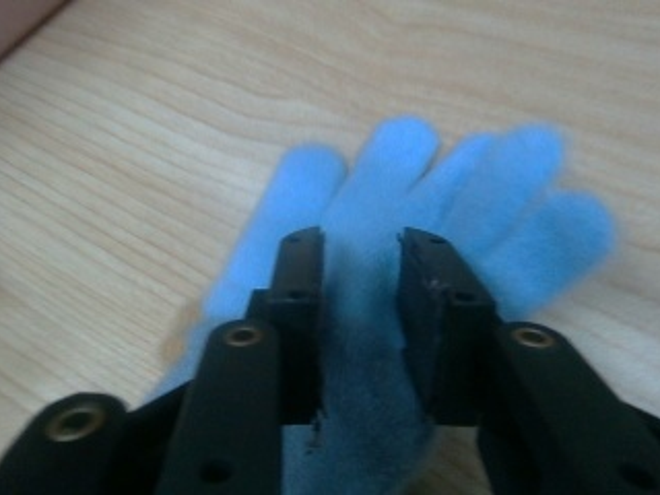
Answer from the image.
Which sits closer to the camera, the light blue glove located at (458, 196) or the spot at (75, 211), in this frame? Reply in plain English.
For the light blue glove located at (458, 196) versus the spot at (75, 211), closer to the camera is the light blue glove located at (458, 196).
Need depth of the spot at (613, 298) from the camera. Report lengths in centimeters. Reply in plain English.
The range from the camera to the spot at (613, 298) is 11.3 cm.
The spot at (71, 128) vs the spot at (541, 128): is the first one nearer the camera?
no
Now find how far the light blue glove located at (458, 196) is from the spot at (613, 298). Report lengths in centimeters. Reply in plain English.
The 3D distance between the spot at (613, 298) and the light blue glove located at (458, 196) comes to 4.7 cm.
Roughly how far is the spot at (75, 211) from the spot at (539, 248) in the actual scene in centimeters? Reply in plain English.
A straight line from the spot at (75, 211) to the spot at (539, 248) would be 13.7 cm long.
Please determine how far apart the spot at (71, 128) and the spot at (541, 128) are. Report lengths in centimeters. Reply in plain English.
The straight-line distance between the spot at (71, 128) and the spot at (541, 128) is 16.1 cm.
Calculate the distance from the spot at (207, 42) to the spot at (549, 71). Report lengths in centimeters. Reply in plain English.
Between the spot at (207, 42) and the spot at (549, 71), the distance is 12.4 cm.
